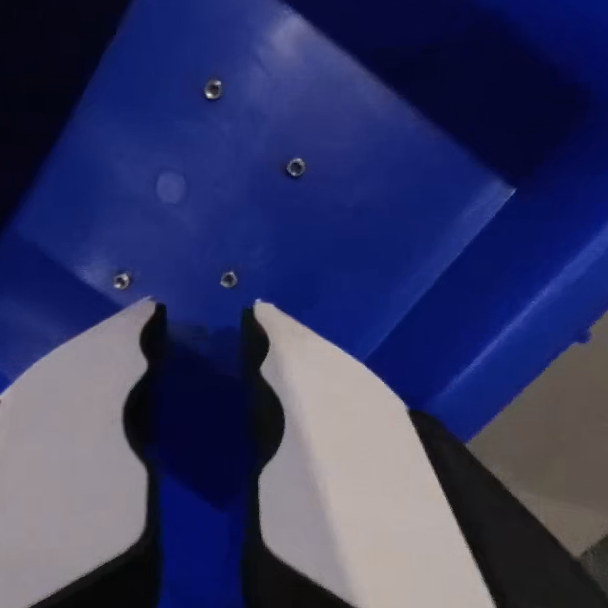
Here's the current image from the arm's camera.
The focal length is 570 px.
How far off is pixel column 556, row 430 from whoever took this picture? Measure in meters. 0.214 m
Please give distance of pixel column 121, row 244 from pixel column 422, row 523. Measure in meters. 0.142 m
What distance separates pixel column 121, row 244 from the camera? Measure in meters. 0.186 m
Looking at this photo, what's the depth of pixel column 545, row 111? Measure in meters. 0.184 m
